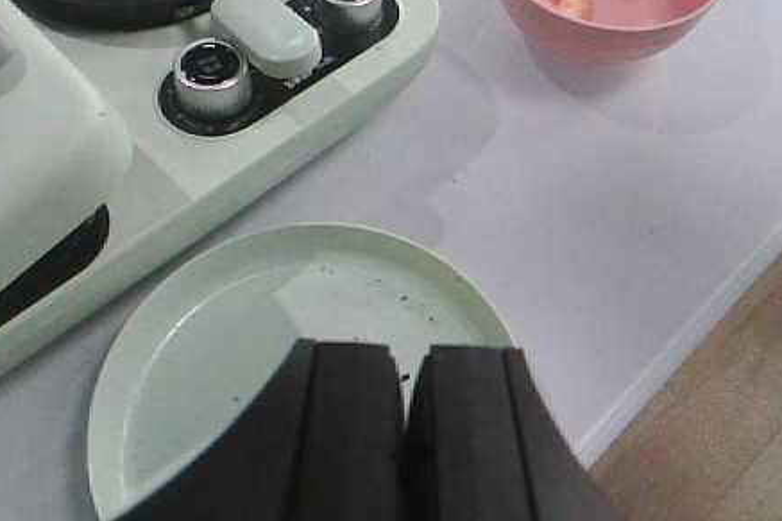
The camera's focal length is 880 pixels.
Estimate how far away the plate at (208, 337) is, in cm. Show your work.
True span: about 17.0 cm
Edges: (90, 412), (452, 267)
Span in the image = sqrt((452 - 90)^2 + (412 - 267)^2) = 390 px
Depth = focal length * true span / span in the image = 880 * 17.0 / 390 = 38.4 cm
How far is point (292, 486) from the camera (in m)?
0.083
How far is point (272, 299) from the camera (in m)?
0.415
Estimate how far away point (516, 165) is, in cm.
47.8
